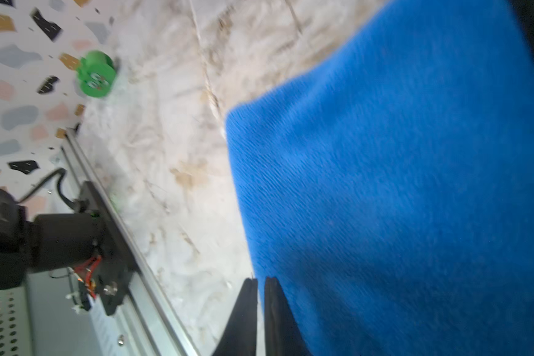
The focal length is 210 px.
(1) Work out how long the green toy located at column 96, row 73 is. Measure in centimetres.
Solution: About 7 cm.
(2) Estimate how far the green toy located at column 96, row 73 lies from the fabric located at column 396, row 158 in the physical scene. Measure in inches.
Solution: About 16 in.
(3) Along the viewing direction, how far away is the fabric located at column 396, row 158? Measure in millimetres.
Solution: About 96 mm.
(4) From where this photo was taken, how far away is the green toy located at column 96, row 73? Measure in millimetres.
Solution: About 324 mm.
